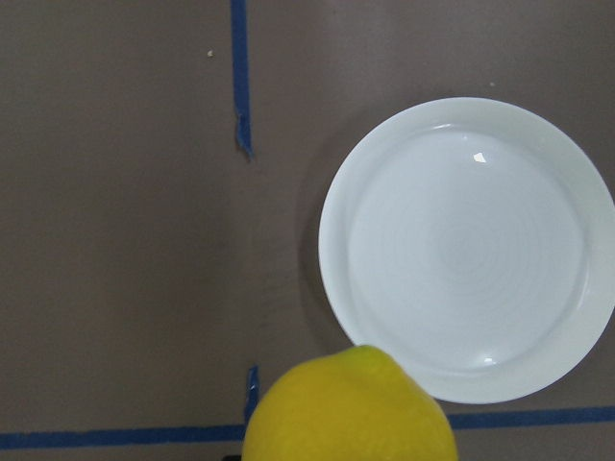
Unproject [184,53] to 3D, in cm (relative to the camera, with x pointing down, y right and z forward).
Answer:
(-11.4, -7.8, 28.3)

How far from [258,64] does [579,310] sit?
253 millimetres

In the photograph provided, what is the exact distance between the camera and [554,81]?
0.972 feet

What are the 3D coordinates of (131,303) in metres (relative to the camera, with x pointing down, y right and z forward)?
(0.043, -0.107, 0.271)

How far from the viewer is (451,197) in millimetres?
281

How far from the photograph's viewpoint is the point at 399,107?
289mm

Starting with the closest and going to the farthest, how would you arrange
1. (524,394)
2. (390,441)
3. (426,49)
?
(390,441), (524,394), (426,49)

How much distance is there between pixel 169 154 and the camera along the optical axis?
27.8cm

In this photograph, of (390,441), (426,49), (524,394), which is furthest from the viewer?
(426,49)

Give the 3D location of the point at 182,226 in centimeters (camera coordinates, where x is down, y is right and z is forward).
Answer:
(-0.4, -7.8, 27.6)

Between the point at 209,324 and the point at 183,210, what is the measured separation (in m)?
0.072

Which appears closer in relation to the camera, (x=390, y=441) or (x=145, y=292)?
(x=390, y=441)

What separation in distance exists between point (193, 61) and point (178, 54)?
11mm

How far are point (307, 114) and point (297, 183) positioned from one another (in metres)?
0.045

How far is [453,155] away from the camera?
0.927 feet

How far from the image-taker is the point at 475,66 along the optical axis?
11.57 inches

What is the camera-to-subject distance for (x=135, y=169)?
0.277 m

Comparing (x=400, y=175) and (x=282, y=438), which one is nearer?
(x=282, y=438)

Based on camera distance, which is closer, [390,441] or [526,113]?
[390,441]

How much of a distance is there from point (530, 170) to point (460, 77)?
76mm

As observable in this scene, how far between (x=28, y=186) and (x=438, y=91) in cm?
26.5

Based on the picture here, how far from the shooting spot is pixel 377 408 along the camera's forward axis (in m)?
0.136

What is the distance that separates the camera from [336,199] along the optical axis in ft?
0.868
